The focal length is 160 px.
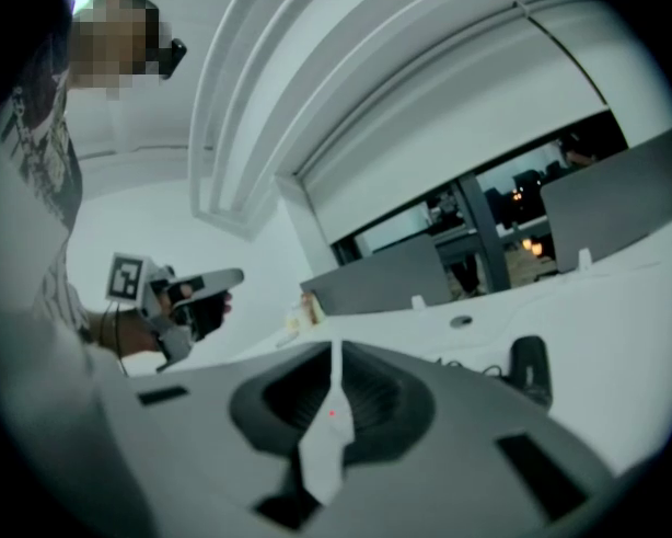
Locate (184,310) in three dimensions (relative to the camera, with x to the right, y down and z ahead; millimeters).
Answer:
(-223, 63, 189)

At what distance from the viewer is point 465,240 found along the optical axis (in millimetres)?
654

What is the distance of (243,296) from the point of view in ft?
4.618

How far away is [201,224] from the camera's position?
1322mm

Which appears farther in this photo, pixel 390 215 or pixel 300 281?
pixel 300 281

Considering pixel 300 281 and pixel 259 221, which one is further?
pixel 259 221

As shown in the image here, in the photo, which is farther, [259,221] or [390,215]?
[259,221]

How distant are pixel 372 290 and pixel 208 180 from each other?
7.013 ft

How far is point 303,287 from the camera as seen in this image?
101.8 cm

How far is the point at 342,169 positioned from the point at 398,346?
0.965 metres

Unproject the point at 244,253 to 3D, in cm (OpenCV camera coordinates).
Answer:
(-92.8, -15.1, 154.2)

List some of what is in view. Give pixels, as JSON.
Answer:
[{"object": "hair dryer", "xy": [529, 367]}]

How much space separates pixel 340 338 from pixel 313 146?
1.121 m

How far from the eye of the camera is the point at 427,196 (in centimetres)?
70.4

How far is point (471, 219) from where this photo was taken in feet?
1.974

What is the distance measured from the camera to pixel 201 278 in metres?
0.180

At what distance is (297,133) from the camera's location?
0.779m

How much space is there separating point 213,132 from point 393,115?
2.407 metres
